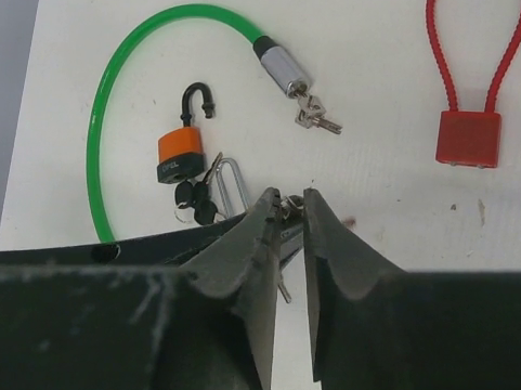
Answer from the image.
Input: Gripper needs to line up with the orange padlock at (180, 152). Right or left?
Output: left
Input: which way to slide the silver shackle at (231, 183) so it lines up with the gripper, left or right in the photo?
Output: right
Input: i'm wondering: would 7.9 inches forward take the fingertips past the orange padlock at (180, 152)? Reply YES or NO.
Output: YES
Input: Would moving the gripper ahead by 10 inches leave its fingertips short of the silver shackle at (231, 183)? Reply YES or NO.
Output: NO
